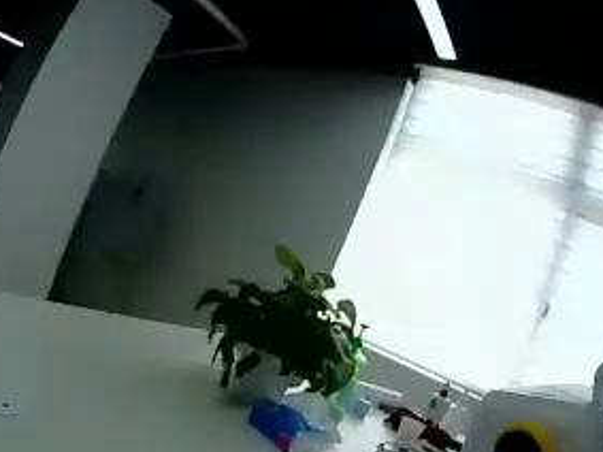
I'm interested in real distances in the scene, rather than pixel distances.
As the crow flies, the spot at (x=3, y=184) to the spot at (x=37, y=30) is 3.9 feet.
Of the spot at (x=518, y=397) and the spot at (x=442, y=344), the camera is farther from the spot at (x=442, y=344).
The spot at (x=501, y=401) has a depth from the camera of 0.5 feet.
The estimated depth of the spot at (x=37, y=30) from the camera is 8.5 feet.
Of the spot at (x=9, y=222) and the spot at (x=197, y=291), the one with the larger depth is the spot at (x=197, y=291).
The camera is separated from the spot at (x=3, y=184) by 7.5 feet.
